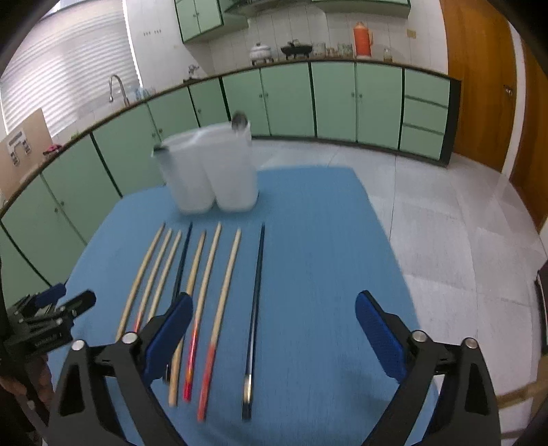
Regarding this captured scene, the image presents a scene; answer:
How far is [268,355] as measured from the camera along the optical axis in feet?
0.550

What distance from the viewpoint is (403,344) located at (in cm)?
6.0

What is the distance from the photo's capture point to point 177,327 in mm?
84

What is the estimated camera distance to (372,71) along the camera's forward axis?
1.064 m

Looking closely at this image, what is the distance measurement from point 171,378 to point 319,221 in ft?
0.859

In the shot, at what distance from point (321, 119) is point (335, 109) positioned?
16.3cm

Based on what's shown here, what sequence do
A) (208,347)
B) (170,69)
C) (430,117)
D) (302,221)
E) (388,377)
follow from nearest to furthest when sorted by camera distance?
(388,377), (208,347), (302,221), (430,117), (170,69)

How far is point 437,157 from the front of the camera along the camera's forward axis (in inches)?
48.61

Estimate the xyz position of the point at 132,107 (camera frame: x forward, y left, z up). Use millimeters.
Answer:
(1034, 1010, 898)

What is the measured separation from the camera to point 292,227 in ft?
0.924

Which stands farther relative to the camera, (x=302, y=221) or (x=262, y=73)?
(x=262, y=73)

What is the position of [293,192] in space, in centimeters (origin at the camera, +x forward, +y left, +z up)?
(34.2, -3.2, 6.7)

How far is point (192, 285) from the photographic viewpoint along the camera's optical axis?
0.763 feet

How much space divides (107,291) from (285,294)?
27.1 centimetres

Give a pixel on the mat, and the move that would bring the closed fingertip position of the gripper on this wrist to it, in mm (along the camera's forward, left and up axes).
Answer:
(325, 274), offset (92, -55, -8)

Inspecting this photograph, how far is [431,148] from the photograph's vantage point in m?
1.217

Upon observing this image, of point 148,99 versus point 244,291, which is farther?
point 148,99

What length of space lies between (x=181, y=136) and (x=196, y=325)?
28.9 cm
